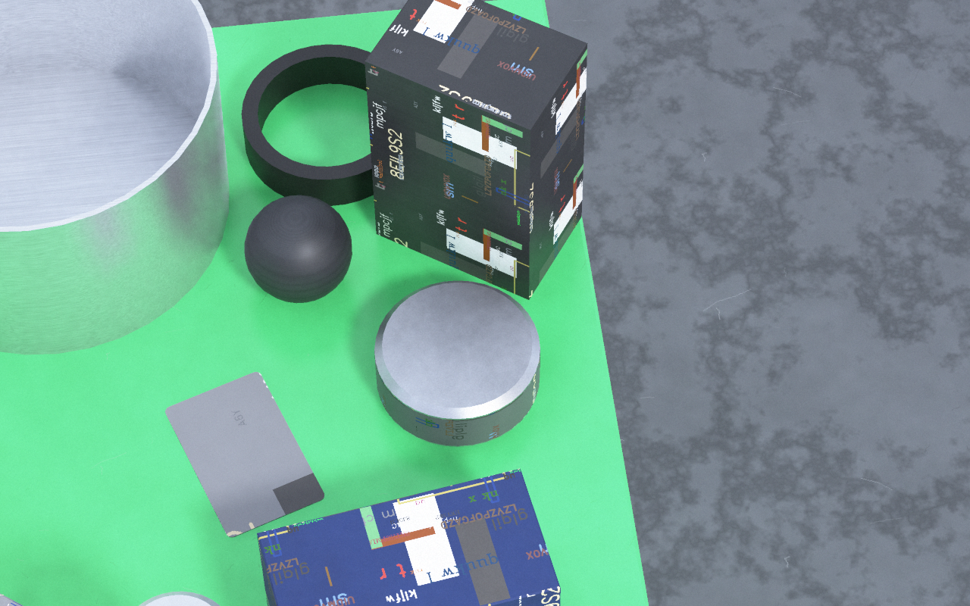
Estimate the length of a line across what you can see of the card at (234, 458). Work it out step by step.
Real size ≈ 5.4 cm
Edge pixels: (198, 477), (290, 430)
Apparent size = √((290 − 198)² + (477 − 430)²) = 103 px
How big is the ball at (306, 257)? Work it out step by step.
Real size ≈ 5.6 cm
Edge pixels: (260, 211), (336, 287)
Apparent size = √((336 − 260)² + (287 − 211)²) = 107 px
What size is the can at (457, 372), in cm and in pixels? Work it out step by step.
Real size ≈ 8.8 cm
Edge pixels: (457, 280), (457, 446)
Apparent size = 446 − 280 = 166 px
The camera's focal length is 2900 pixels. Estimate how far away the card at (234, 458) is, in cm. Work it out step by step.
Depth = focal length × real size / apparent size = 2900 × 5.4 / 103 = 152.0 cm
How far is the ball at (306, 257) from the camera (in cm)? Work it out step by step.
Depth = focal length × real size / apparent size = 2900 × 5.6 / 107 = 151.8 cm
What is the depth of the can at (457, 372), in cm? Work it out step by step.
Depth = focal length × real size / apparent size = 2900 × 8.8 / 166 = 153.7 cm
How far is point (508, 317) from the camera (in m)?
1.490
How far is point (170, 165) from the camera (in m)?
1.447
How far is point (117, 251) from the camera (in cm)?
146.4
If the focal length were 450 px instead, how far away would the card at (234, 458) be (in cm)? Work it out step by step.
Depth = focal length × real size / apparent size = 450 × 5.4 / 103 = 23.6 cm
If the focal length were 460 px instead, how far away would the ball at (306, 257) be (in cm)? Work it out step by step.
Depth = focal length × real size / apparent size = 460 × 5.6 / 107 = 24.1 cm
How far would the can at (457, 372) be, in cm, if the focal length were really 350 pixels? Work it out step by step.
Depth = focal length × real size / apparent size = 350 × 8.8 / 166 = 18.6 cm
